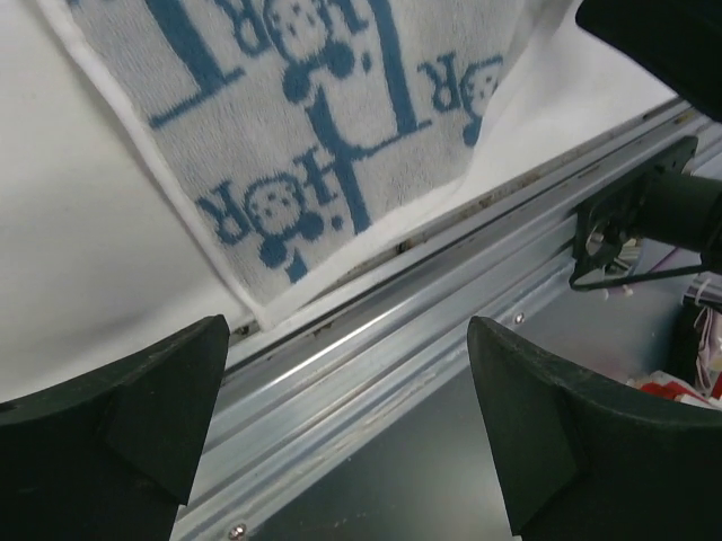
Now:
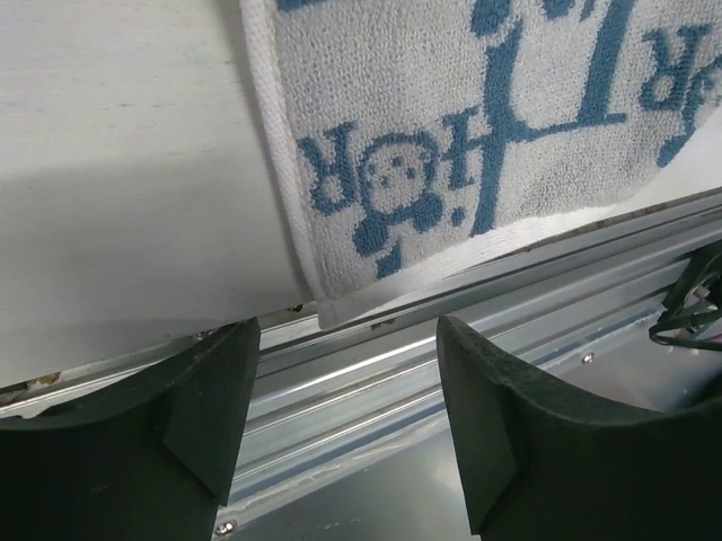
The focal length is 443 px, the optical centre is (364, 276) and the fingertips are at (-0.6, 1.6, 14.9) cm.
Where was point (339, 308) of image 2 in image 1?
[271, 312]
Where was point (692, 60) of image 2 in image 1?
[453, 75]
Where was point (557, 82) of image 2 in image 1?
[371, 114]
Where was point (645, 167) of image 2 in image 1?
[459, 149]
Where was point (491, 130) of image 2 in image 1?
[334, 157]
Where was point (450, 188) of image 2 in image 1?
[321, 204]
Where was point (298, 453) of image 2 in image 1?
[283, 452]
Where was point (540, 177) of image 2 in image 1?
[391, 178]
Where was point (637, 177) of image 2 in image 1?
[457, 157]
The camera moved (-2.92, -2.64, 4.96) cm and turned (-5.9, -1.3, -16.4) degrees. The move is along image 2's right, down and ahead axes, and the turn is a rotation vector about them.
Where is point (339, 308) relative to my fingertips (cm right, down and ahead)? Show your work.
Match in image 1: (271, 312)
Lens distortion: small
With the camera's turn undone = (271, 312) rotated by (5.9, 1.3, 16.4) degrees = (281, 241)
Disparity in y = 241 - 308 = -67 px
Pixels from centre = 241 - 276 = -35 px
Depth = (focal length * move down - pixels from centre * move ahead) / disparity = (443 * (-2.64) - (-35) * 4.96) / (-67) = (-1169.52 - (-173.6)) / (-67) = -995.92 / (-67) = 14.9 cm
Right of the camera = (x - centre x) * depth / focal length = (339 - 364) * 14.9 / 443 = -0.8 cm
Down from the camera = (y - centre y) * depth / focal length = (308 - 276) * 14.9 / 443 = 1.1 cm
From the fingertips = (right, down, depth) - fingertips = (-0.8, 1.1, 14.9) - (-0.6, 1.6, 14.9) = (-0.2, -0.5, 0.0) cm
Would the fingertips close on that exact spot? yes
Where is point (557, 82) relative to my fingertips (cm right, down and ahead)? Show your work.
Match in image 1: (371, 114)
Lens distortion: small
With the camera's turn undone = (371, 114) rotated by (5.9, 1.3, 16.4) degrees = (436, 71)
Disparity in x = 436 - 557 = -121 px
Pixels from centre = 436 - 364 = 72 px
Depth = (focal length * move right - pixels from centre * move ahead) / disparity = (443 * (-2.92) - 72 * 4.96) / (-121) = (-1293.56 - 357.12) / (-121) = -1650.68 / (-121) = 13.6 cm
Right of the camera = (x - centre x) * depth / focal length = (557 - 364) * 13.6 / 443 = 5.9 cm
Down from the camera = (y - centre y) * depth / focal length = (82 - 276) * 13.6 / 443 = -6.0 cm
From the fingertips = (right, down, depth) - fingertips = (5.9, -6.0, 13.6) - (-0.6, 1.6, 14.9) = (6.5, -7.6, -1.3) cm
Would the fingertips close on that exact spot? no
